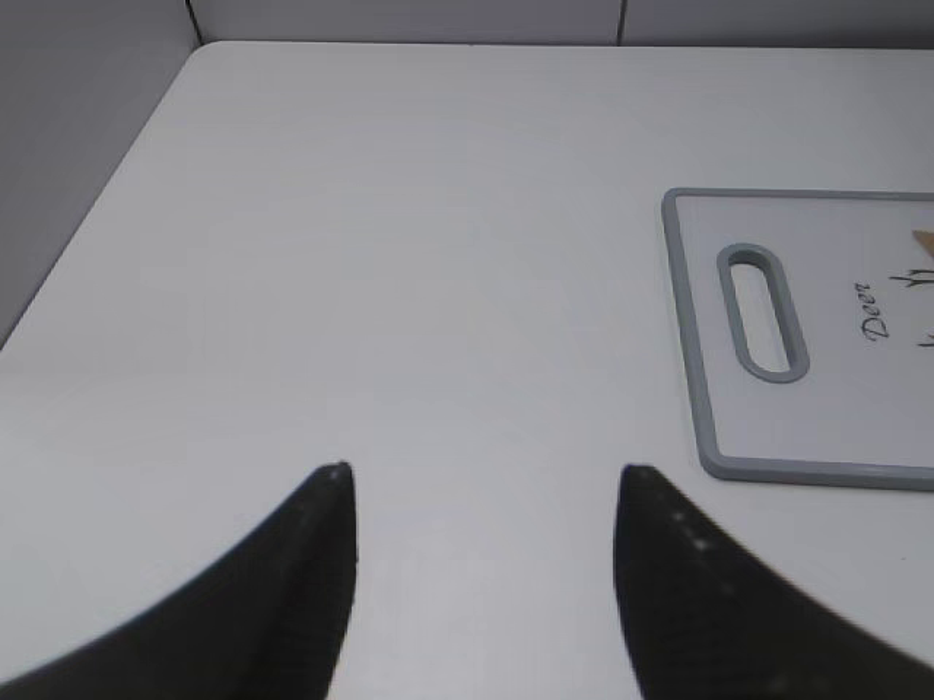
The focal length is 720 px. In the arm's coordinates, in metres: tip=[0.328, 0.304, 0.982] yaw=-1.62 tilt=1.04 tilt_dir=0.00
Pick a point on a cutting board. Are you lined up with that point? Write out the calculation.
Cutting board: at (796, 468)
Where the gripper would land if lowered straight down: below the image
Gap right in the image ≈ 0.144 m
Gap up in the image ≈ 0.121 m
Image right, in the arm's axes = (cos(yaw), sin(yaw)) = (cos(-1.62), sin(-1.62)) = (-0.049, -0.999)
Image up, in the arm's axes = (-sin(yaw), cos(yaw)) = (0.999, -0.049)
Move = gap right * image right + gap up * image up = 0.144 * (-0.049, -0.999) + 0.121 * (0.999, -0.049) = (0.114, -0.150) m
Goal = tip + move = (0.328, 0.304) + (0.114, -0.150) = (0.442, 0.154) m
Distance to move = sqrt(0.114^2 + (-0.150)^2) = 0.188 m
Lined up (within 0.02 m)? 0.188 >= 0.02, so no
